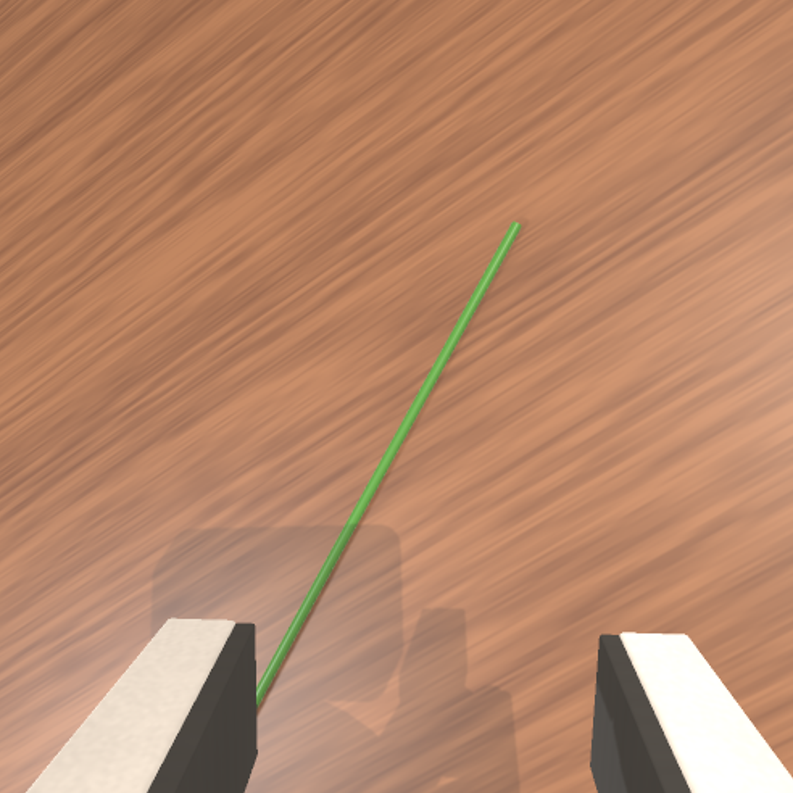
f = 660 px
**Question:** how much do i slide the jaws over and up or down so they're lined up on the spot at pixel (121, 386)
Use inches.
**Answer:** 4.2in left, 0.0in up.

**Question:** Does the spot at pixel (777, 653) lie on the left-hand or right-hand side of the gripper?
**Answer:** Right.

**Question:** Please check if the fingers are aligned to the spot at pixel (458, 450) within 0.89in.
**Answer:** Yes.

